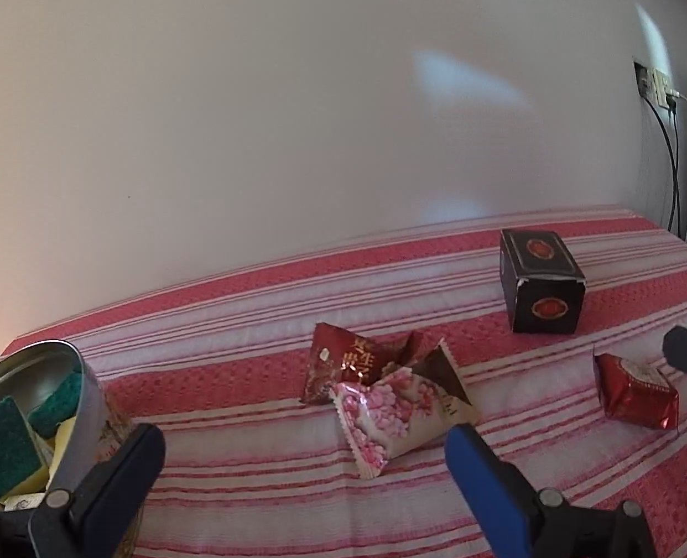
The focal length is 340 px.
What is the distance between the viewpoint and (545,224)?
0.412m

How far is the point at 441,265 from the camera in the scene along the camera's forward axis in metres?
0.342

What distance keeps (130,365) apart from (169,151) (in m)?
0.257

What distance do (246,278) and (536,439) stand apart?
33.9cm

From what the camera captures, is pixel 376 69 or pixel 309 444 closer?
pixel 309 444

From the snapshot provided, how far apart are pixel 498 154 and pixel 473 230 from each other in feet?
0.412

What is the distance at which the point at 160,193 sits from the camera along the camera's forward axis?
37.6 cm

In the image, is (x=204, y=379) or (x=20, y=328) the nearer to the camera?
(x=204, y=379)

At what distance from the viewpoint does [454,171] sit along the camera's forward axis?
42.4 centimetres

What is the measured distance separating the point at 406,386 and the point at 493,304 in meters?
0.145

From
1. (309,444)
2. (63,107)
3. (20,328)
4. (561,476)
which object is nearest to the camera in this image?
(561,476)

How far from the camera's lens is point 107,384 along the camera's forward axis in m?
0.243

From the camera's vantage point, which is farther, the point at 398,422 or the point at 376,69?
the point at 376,69

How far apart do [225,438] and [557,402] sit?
0.208 meters

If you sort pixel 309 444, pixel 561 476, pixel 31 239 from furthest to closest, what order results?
pixel 31 239 → pixel 309 444 → pixel 561 476

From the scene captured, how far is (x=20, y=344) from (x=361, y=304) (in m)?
0.562

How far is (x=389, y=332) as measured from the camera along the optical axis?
0.256 m

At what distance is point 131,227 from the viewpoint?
1.261 ft

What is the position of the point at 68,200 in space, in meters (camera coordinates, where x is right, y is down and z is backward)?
(-0.369, -0.127, -0.345)

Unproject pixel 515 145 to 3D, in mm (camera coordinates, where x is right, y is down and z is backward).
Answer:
(249, -199, -417)

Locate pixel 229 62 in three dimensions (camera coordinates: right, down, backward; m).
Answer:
(-0.121, -0.259, -0.322)

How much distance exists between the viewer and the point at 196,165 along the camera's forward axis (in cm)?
37.0

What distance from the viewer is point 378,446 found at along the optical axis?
15.3 centimetres
